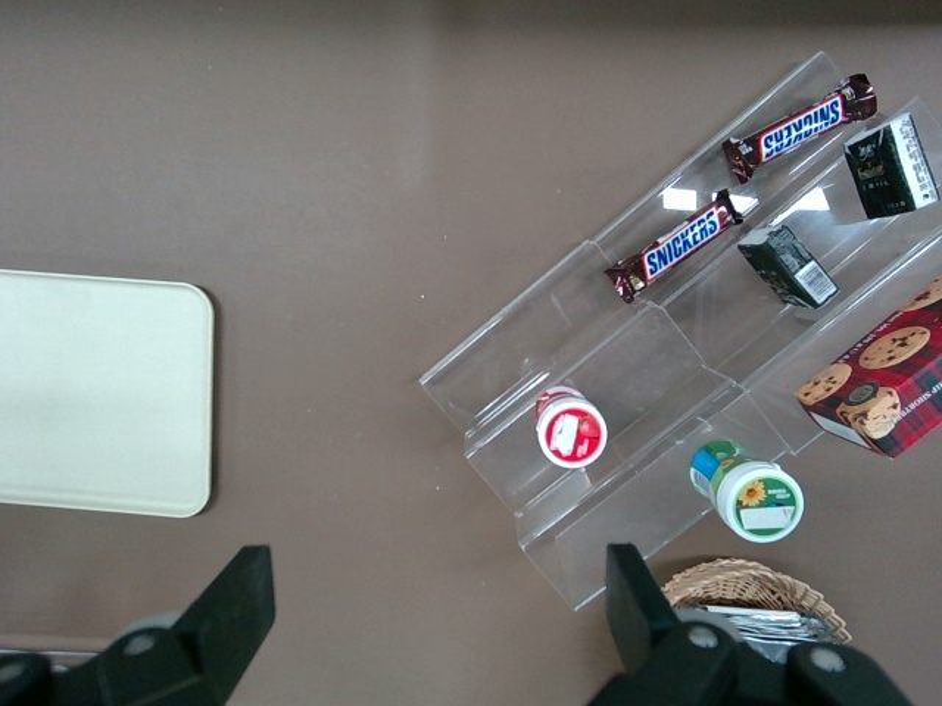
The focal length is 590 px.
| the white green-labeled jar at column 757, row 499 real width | 4.7 cm |
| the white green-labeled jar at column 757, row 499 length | 7.9 cm |
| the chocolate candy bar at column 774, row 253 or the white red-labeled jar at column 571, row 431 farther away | the chocolate candy bar |
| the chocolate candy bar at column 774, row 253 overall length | 8.4 cm |
